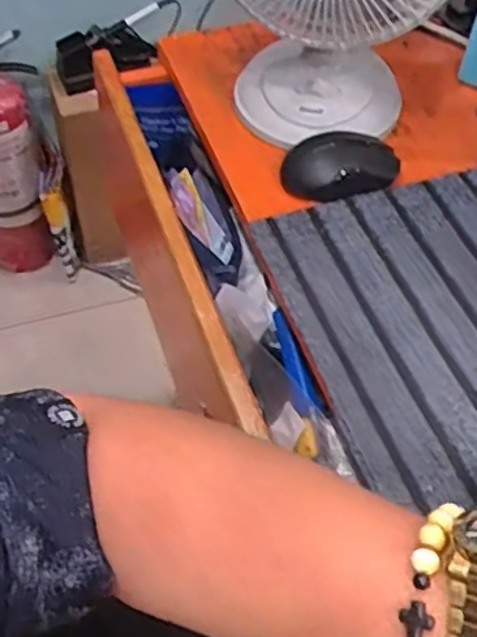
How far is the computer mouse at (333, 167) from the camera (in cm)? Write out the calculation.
Edge pixels: (281, 184), (399, 158)
True size ≈ 10.3 cm
Apparent size = √((399 - 281)² + (184 - 158)²) = 121 px
Focal length ≈ 750 px
Distance from the camera = focal length · true size / apparent size = 750 · 10.3 / 121 = 63.8 cm
